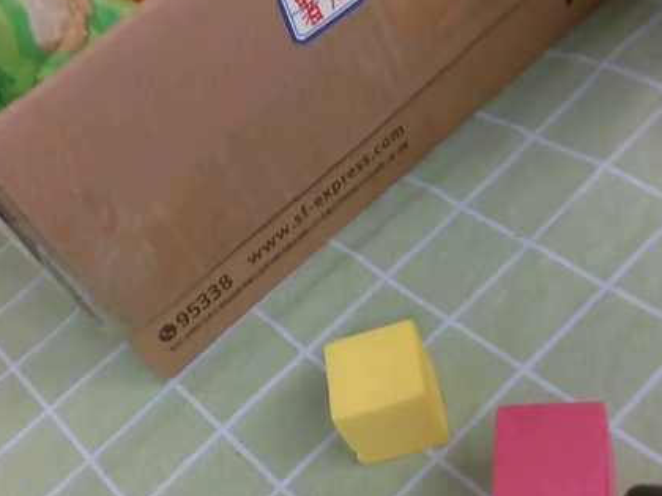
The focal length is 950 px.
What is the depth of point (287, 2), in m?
0.350
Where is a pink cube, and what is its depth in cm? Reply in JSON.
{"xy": [554, 468], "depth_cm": 29.5}
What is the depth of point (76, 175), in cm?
33.2
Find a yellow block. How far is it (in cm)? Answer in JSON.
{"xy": [386, 403], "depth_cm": 33.3}
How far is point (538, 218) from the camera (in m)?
0.407
